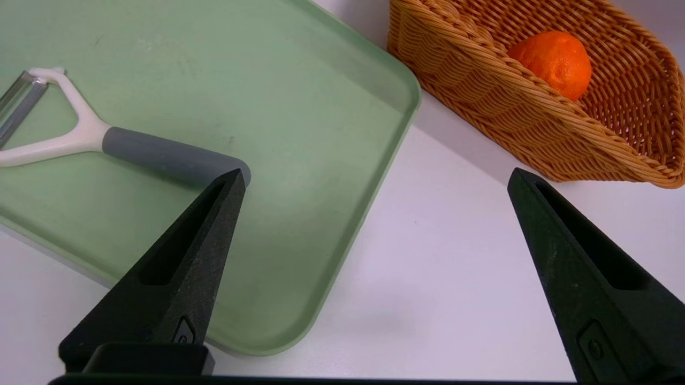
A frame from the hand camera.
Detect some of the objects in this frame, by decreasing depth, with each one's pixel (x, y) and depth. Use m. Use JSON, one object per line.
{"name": "brown wicker basket", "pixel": [628, 124], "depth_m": 0.336}
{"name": "orange fruit", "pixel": [558, 58], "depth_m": 0.282}
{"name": "green tray", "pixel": [319, 114], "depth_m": 0.278}
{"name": "vegetable peeler", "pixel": [198, 167], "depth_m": 0.209}

